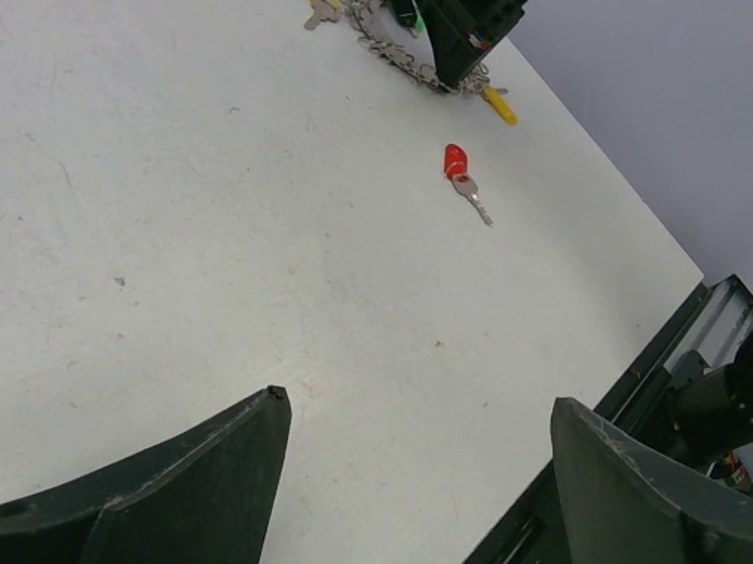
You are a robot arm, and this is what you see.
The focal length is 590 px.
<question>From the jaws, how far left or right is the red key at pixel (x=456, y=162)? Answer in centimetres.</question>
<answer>1.7cm to the right, roughly.</answer>
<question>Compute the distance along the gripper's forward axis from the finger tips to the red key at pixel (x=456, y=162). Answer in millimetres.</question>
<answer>Looks like 350mm.</answer>
